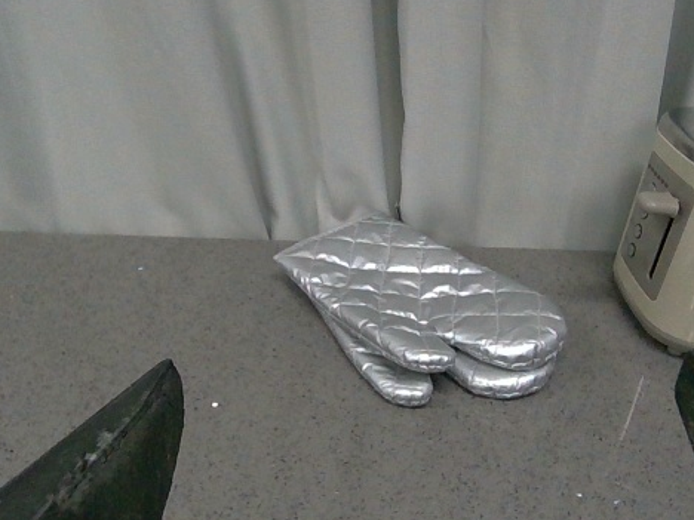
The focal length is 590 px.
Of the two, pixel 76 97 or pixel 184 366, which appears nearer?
pixel 184 366

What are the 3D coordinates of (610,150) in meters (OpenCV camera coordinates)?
(0.272, -0.113, 0.602)

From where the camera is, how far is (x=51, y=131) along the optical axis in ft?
2.131

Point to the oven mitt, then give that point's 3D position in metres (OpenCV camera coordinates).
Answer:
[427, 317], at (0.072, 0.052, 0.526)

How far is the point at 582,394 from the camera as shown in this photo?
488 mm

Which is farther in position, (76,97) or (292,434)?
(76,97)

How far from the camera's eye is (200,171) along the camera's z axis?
2.172 feet

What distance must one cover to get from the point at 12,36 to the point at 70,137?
10.9 cm

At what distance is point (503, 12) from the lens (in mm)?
557

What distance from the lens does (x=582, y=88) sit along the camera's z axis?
0.577 meters

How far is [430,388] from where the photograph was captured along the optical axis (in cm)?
47.5

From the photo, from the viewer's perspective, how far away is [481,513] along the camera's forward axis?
393mm

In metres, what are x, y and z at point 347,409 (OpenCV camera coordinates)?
(0.001, 0.120, 0.475)

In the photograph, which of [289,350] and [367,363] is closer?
[367,363]

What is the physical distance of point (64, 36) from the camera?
0.592m

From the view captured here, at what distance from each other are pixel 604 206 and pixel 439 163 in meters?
0.191

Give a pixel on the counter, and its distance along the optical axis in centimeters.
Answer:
(281,480), 41.6 centimeters

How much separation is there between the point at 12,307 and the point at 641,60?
2.141ft
